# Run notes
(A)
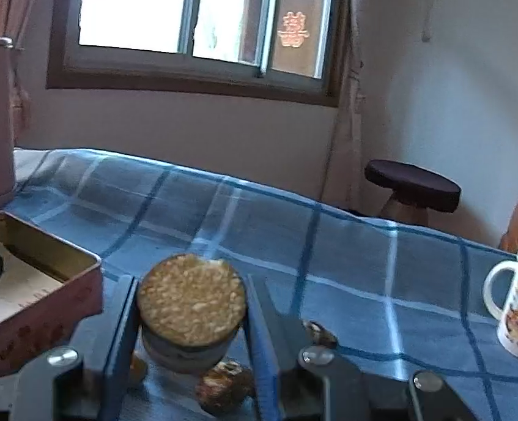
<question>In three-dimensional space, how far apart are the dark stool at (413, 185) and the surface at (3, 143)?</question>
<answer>About 197 cm</answer>
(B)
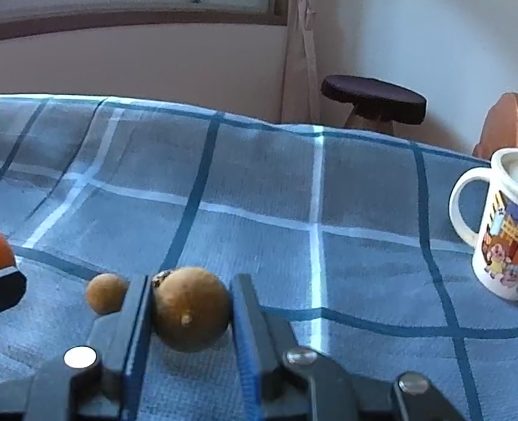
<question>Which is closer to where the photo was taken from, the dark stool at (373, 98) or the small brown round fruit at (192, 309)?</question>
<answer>The small brown round fruit</answer>
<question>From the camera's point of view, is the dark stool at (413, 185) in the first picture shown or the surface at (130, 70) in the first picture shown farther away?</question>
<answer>The dark stool at (413, 185) in the first picture shown</answer>
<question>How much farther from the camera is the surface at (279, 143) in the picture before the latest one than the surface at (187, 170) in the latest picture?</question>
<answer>178 cm</answer>
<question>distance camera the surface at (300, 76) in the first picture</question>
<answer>About 218 cm</answer>
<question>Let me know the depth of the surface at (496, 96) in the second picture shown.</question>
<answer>About 189 cm</answer>
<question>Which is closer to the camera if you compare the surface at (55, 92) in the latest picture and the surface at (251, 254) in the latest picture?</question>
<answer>The surface at (251, 254) in the latest picture</answer>
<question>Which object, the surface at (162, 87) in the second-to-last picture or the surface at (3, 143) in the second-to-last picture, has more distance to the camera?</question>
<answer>The surface at (162, 87) in the second-to-last picture</answer>
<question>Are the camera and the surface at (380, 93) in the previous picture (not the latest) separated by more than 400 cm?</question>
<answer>No</answer>
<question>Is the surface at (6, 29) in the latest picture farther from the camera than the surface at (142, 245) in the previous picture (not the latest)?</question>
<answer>Yes</answer>
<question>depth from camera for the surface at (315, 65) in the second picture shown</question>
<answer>About 234 cm</answer>
